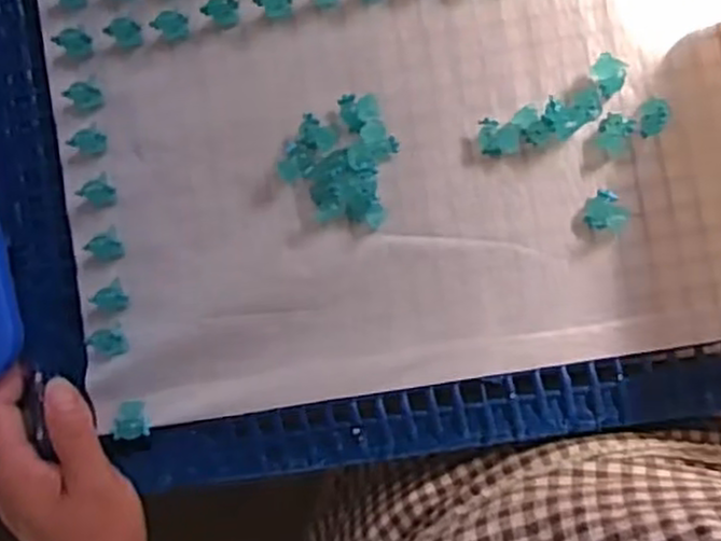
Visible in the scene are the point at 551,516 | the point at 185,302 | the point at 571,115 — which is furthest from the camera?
the point at 185,302

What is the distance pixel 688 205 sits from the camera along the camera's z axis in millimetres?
359

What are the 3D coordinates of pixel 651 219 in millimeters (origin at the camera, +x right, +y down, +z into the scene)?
(136, -24, 361)

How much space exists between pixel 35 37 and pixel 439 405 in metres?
0.272

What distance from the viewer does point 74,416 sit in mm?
391

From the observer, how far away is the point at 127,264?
0.392 m

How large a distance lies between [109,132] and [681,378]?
0.299m

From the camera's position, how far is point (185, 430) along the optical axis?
1.301ft

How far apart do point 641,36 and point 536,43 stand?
50 mm

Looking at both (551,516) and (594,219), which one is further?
(594,219)

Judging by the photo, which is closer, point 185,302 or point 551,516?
point 551,516

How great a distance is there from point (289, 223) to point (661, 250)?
176 millimetres

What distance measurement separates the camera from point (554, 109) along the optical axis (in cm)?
35.2

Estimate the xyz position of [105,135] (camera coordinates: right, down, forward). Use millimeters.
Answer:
(-127, -68, 387)

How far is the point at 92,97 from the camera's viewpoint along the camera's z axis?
0.381 metres

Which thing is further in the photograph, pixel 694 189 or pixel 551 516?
pixel 694 189

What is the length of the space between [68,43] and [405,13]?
0.166 meters

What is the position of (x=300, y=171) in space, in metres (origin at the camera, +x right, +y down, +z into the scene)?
(-0.029, -0.048, 0.374)

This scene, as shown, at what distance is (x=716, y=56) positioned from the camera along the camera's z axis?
1.176ft

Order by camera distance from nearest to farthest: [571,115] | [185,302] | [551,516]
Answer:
1. [551,516]
2. [571,115]
3. [185,302]

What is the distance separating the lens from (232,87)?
38.0cm

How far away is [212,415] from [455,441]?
0.118m

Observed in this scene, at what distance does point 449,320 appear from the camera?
14.67 inches
